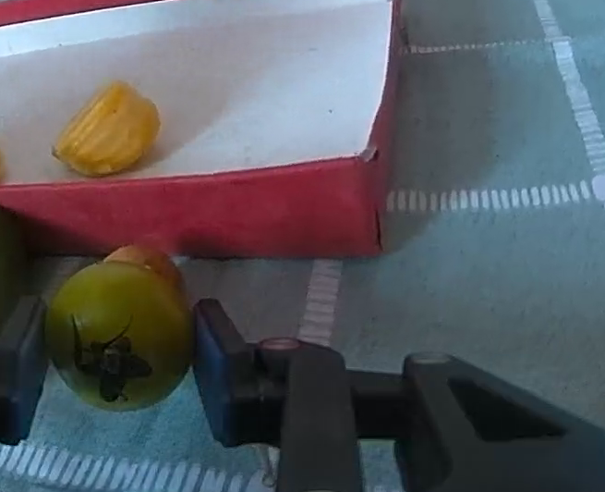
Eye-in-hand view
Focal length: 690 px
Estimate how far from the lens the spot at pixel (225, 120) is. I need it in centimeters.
27.4 centimeters.
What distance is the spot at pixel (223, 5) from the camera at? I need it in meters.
0.346 meters.
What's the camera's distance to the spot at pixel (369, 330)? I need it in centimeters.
18.4 centimeters.
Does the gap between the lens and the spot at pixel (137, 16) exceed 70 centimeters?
No.
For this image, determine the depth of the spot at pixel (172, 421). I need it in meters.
0.168 meters.
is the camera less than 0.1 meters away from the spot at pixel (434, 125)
No.
